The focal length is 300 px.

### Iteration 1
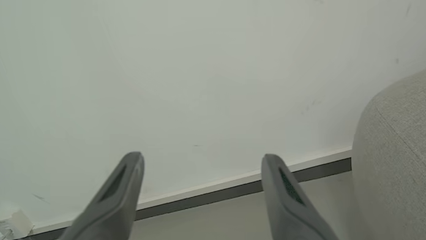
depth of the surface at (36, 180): 870 mm.
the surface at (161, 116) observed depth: 736 mm.
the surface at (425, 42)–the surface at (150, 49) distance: 564 mm.
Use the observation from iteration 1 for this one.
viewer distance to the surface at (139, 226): 887 mm.

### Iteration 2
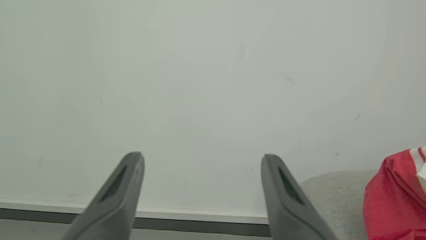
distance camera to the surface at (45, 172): 791 mm.

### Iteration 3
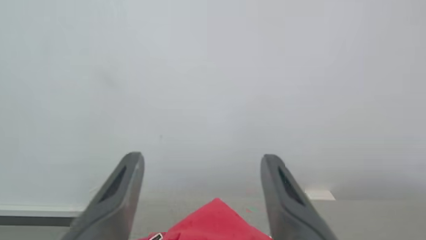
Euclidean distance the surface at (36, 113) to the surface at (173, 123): 266 mm.
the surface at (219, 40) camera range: 531 mm.
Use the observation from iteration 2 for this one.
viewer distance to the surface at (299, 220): 81 mm.
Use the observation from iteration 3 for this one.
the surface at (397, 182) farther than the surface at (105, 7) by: 213 mm.
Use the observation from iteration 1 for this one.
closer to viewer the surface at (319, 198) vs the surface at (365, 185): The surface at (365, 185).
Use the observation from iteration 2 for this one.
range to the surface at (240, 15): 621 mm.
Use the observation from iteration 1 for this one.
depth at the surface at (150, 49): 661 mm.
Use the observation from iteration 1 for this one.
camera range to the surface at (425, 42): 612 mm.
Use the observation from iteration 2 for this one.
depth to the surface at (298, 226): 79 mm.
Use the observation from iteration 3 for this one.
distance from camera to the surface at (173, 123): 605 mm.
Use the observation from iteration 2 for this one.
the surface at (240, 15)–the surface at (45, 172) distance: 639 mm.
